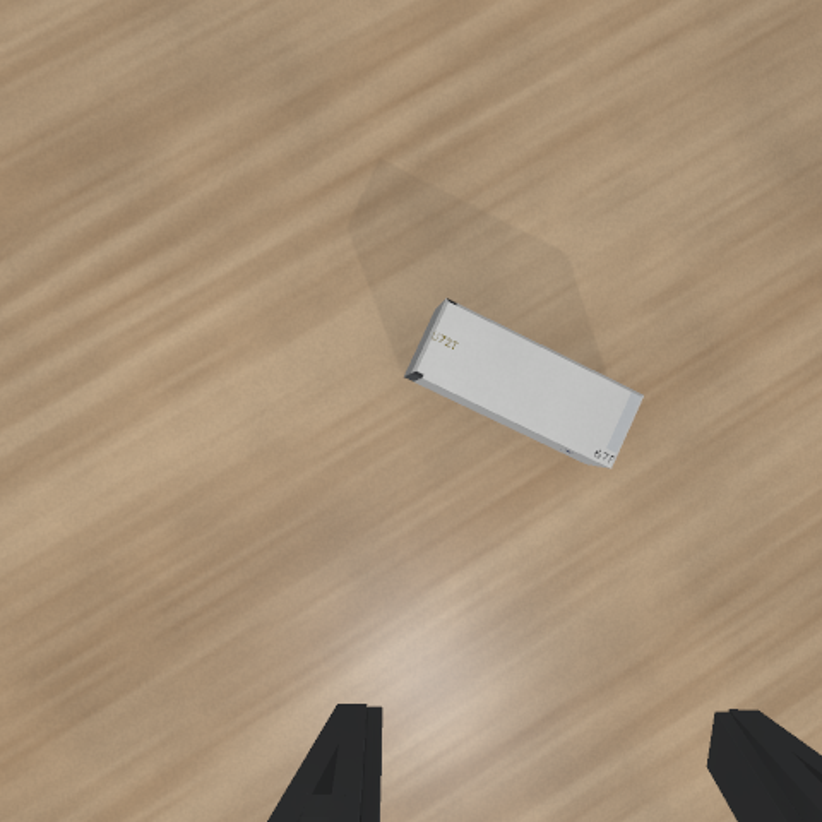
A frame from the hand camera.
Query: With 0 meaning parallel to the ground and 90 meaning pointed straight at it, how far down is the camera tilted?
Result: ~83°
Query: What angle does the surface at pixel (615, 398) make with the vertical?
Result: ~90°
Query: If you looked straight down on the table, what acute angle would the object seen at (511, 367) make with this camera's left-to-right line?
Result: ~25°
